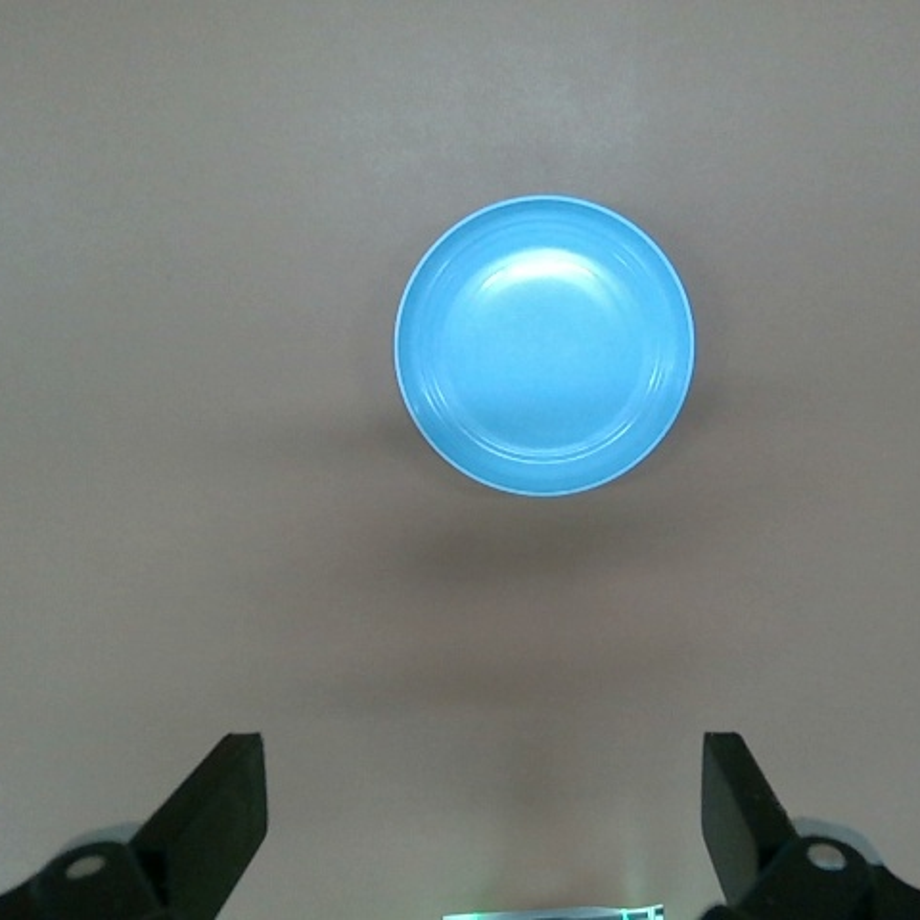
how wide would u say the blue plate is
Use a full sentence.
The blue plate has a width of 7.7 in.
